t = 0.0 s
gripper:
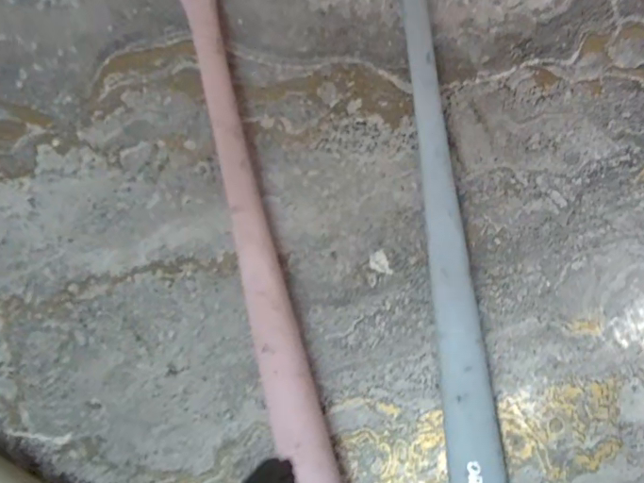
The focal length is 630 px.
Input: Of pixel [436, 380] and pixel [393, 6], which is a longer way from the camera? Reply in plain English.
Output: Pixel [436, 380].
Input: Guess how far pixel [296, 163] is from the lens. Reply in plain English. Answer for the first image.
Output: Roughly 173 millimeters.
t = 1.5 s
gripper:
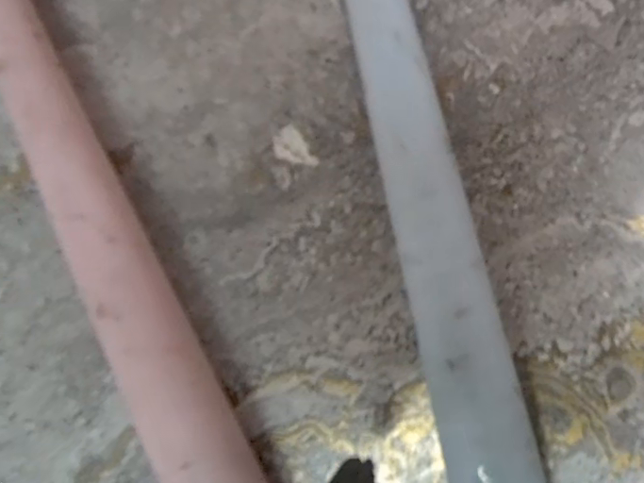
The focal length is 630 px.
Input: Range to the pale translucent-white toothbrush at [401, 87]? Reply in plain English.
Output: Looks like 90 millimeters.
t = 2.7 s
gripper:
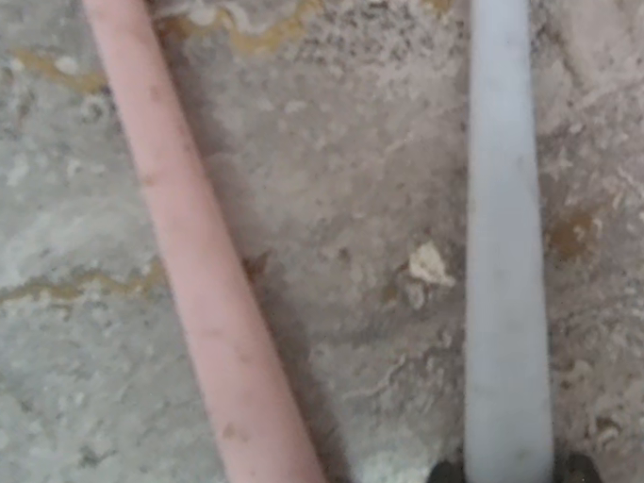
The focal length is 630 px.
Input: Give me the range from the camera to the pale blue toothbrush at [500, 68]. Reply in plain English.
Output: It's about 79 millimeters away.
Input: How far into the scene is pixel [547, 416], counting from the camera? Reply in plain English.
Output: Its depth is about 84 millimeters.
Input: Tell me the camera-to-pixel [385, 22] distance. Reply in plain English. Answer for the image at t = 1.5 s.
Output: 89 millimeters or so.
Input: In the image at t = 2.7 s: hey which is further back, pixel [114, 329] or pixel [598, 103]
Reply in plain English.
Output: Pixel [114, 329] is the more distant one.
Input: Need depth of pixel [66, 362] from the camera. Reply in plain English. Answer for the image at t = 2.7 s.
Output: Estimated at 115 millimeters.
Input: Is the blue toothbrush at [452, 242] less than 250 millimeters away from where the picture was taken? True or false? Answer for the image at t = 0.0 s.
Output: True.
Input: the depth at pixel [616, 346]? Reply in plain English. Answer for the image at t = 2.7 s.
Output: It's about 89 millimeters away.
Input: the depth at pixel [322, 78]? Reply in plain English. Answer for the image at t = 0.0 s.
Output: 165 millimeters.
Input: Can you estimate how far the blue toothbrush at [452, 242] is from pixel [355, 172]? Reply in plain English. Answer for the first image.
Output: approx 30 millimeters
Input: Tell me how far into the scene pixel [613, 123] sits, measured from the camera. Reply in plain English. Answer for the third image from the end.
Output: 150 millimeters.
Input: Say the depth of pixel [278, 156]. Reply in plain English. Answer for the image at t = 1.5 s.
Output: Maybe 104 millimeters.
